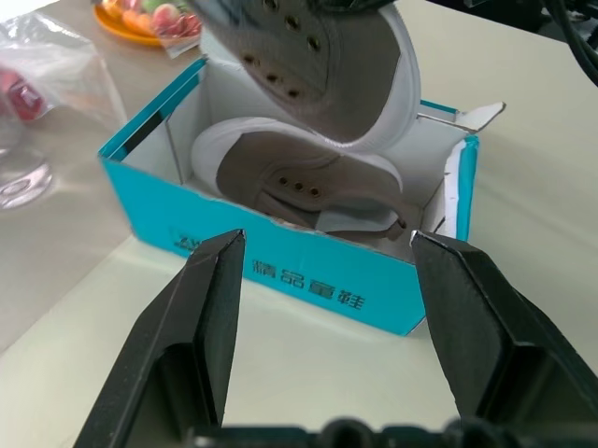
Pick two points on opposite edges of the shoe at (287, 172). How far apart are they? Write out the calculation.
True size ≈ 15.3 cm
Opposite edges: (196, 141), (400, 212)
Size in the image = sqrt((400 - 196)^2 + (212 - 141)^2) = 216 px
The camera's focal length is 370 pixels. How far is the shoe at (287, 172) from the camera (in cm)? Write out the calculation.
Depth = focal length * true size / size in the image = 370 * 15.3 / 216 = 26.2 cm
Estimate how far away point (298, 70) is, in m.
0.137
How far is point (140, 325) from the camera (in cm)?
6.6
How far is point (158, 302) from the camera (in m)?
0.069
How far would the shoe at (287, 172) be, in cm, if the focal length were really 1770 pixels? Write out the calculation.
Depth = focal length * true size / size in the image = 1770 * 15.3 / 216 = 125.4 cm
